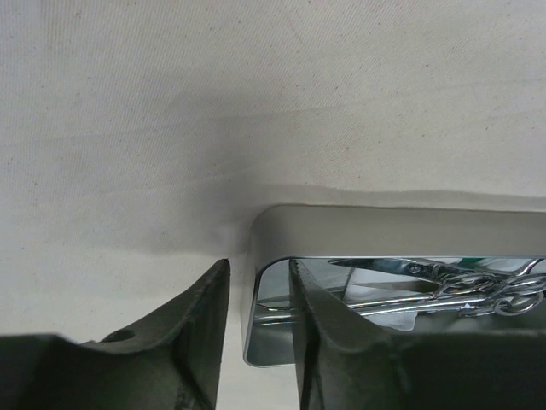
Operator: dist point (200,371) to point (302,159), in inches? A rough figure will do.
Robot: 3
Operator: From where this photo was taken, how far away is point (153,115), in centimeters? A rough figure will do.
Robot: 11
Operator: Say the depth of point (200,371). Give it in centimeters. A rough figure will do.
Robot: 9
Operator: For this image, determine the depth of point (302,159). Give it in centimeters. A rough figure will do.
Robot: 13
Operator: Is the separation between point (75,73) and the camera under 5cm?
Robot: No.
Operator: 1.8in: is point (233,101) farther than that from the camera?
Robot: Yes.
